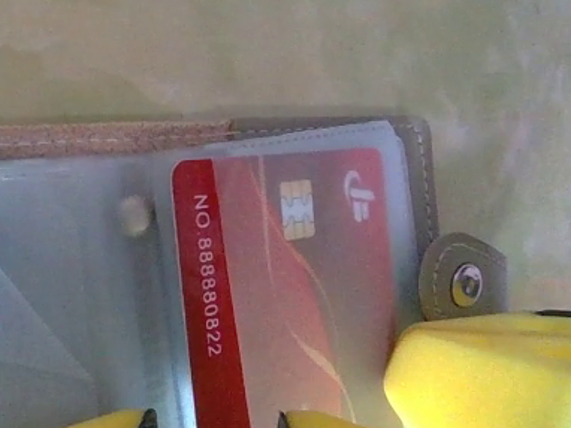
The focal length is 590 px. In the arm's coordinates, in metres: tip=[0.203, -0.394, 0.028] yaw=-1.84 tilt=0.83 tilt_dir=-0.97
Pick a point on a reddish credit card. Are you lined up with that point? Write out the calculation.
Reddish credit card: pixel (280, 234)
Going straight down, the gripper lands at: (205, 399)
Offset right in the picture ≈ 0.015 m
Offset up in the picture ≈ 0.028 m
Picture right, in the arm's axes = (cos(yaw), sin(yaw)) = (cos(-1.84), sin(-1.84)) = (-0.266, -0.964)
Picture up, in the arm's axes = (-sin(yaw), cos(yaw)) = (0.964, -0.266)
Move = offset right * picture right + offset up * picture up = 0.015 * (-0.266, -0.964) + 0.028 * (0.964, -0.266) = (0.023, -0.022) m
Target = tip + move = (0.203, -0.394) + (0.023, -0.022) = (0.226, -0.416) m
Distance to move = sqrt(0.023^2 + (-0.022)^2) = 0.032 m
Lined up (within 0.02 m)? 0.032 >= 0.02, so no
